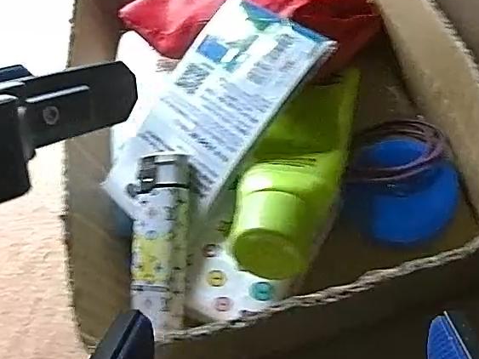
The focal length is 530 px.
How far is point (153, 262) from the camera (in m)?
0.200
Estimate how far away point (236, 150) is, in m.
0.207
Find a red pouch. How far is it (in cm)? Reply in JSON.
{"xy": [174, 8], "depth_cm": 26.6}
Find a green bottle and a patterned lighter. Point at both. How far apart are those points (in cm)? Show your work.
Green bottle: pixel (293, 178), depth: about 19.4 cm
Patterned lighter: pixel (165, 173), depth: about 20.7 cm
Offset in the image plane: about 5.1 cm
Depth offset = 20.7 - 19.4 = 1.3 cm
Total distance = sqrt(offset in the image plane^2 + depth offset^2) = sqrt(5.1^2 + 1.3^2) = 5.3 cm
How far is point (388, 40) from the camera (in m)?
0.274
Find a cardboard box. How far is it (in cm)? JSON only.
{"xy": [424, 70], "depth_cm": 24.0}
